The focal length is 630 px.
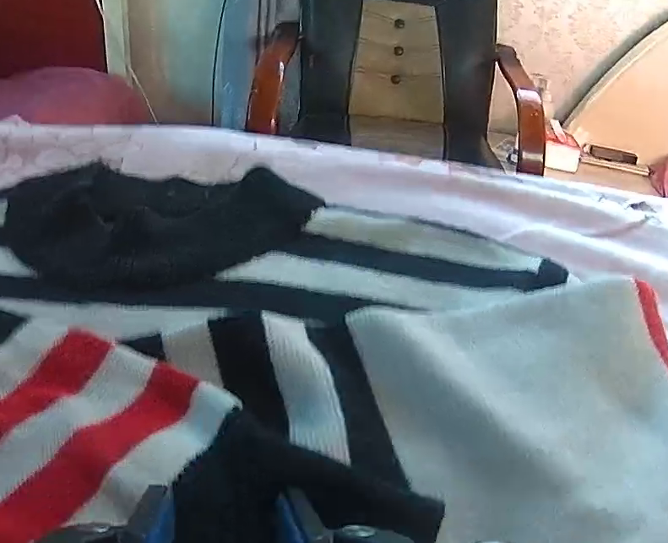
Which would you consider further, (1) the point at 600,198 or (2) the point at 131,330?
(1) the point at 600,198

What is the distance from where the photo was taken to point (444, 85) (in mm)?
1405

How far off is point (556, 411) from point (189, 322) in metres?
0.140

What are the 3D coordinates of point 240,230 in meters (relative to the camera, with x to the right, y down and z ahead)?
(-0.043, -0.019, 0.289)

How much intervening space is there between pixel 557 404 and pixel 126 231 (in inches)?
7.75

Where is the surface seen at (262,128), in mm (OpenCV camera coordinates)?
(-127, -266, 1148)

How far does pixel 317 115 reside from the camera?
4.654 feet

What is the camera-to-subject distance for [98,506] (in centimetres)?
15.2

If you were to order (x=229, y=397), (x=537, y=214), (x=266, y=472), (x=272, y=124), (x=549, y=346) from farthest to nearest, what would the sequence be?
(x=272, y=124)
(x=537, y=214)
(x=549, y=346)
(x=229, y=397)
(x=266, y=472)

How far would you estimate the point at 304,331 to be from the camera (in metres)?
0.229

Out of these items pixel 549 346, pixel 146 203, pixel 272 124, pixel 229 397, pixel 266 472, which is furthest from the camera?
pixel 272 124

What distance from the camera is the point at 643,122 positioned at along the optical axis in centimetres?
149.1

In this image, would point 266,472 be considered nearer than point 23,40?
Yes

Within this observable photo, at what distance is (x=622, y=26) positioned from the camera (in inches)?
55.79

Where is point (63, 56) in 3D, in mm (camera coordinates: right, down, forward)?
(-688, -596, 1502)

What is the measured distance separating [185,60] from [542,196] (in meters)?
1.391

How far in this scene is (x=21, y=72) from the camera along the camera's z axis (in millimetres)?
1517

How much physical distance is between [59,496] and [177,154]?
9.69 inches

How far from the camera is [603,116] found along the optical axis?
59.29 inches

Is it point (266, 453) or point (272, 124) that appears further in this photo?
point (272, 124)

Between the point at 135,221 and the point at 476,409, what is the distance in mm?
173

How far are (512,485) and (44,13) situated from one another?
1.668 meters

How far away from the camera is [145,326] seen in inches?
9.22
